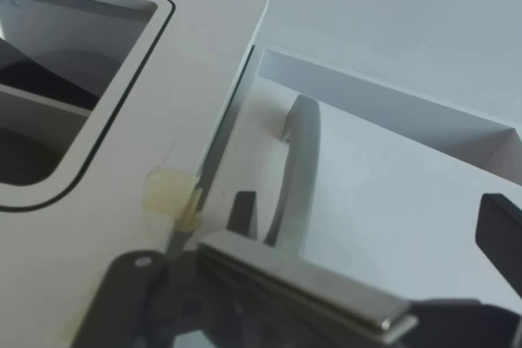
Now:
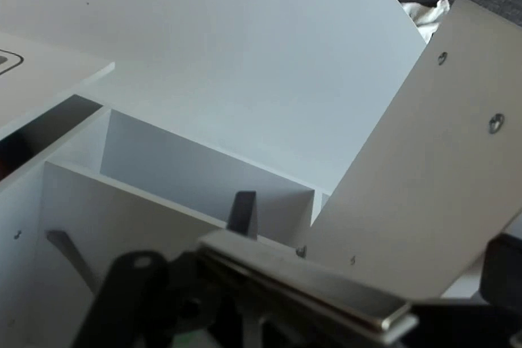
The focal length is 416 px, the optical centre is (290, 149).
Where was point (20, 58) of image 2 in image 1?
[170, 2]
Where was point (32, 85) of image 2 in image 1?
[208, 37]
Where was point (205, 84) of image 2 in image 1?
[360, 12]
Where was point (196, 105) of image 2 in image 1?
[347, 40]
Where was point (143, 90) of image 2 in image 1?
[281, 28]
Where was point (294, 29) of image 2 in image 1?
out of view
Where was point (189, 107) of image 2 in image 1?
[338, 43]
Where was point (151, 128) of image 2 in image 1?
[316, 75]
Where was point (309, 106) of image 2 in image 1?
[494, 27]
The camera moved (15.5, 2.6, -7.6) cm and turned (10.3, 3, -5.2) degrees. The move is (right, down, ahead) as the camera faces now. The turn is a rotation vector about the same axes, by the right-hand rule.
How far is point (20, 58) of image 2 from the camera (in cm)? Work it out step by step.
Match in image 1: (170, 2)
Lens distortion: small
With the camera's turn undone = (170, 2) rotated by (-10.3, -3, 5.2) degrees = (163, 70)
Disparity in x = 163 - 20 = 143 px
Pixels from centre = 163 - 290 = -127 px
Depth = (focal length * move right - pixels from centre * move ahead) / disparity = (416 * 15.5 - (-127) * (-7.6)) / 143 = (6448 - 965.2) / 143 = 5482.8 / 143 = 38.3 cm
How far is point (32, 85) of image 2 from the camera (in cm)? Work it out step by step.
Match in image 1: (208, 37)
Lens distortion: small
With the camera's turn undone = (208, 37) rotated by (-10.3, -3, 5.2) degrees = (195, 106)
Disparity in x = 195 - 32 = 163 px
Pixels from centre = 195 - 290 = -95 px
Depth = (focal length * move right - pixels from centre * move ahead) / disparity = (416 * 15.5 - (-95) * (-7.6)) / 163 = (6448 - 722) / 163 = 5726 / 163 = 35.1 cm
